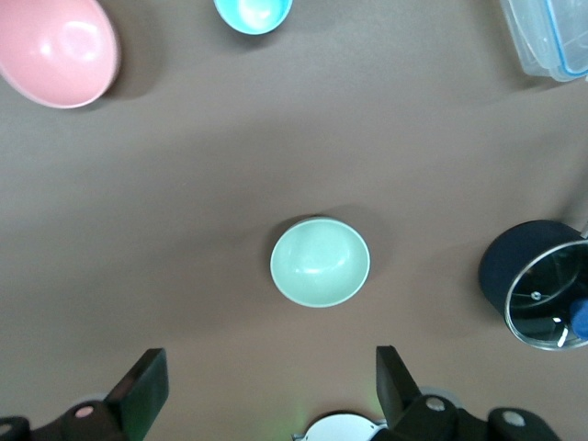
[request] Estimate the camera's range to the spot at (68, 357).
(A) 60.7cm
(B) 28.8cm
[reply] A
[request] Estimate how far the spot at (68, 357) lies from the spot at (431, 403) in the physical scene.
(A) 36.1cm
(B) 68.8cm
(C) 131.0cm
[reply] B
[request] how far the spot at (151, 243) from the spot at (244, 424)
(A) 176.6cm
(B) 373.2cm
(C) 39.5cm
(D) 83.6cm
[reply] C
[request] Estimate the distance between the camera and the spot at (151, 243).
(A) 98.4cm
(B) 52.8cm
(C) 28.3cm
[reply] B
